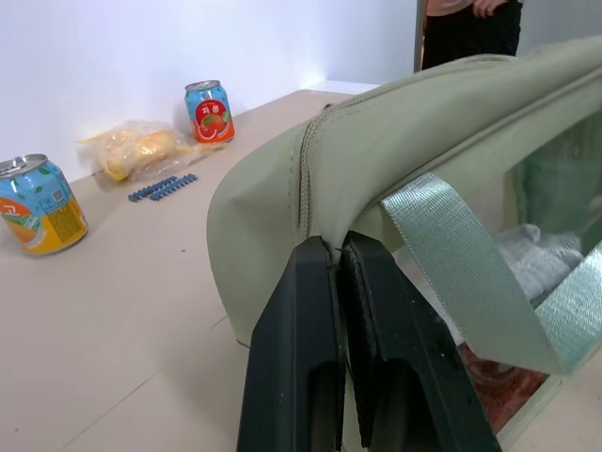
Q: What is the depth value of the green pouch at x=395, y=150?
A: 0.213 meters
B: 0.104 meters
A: B
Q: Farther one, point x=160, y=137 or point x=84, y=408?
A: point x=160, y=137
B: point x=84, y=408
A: A
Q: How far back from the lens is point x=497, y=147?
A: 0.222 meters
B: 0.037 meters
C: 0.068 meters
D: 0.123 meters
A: D
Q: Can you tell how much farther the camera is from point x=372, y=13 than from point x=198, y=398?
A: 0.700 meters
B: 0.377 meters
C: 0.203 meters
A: A
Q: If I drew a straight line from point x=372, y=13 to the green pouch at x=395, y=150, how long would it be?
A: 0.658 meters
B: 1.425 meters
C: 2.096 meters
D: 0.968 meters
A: D
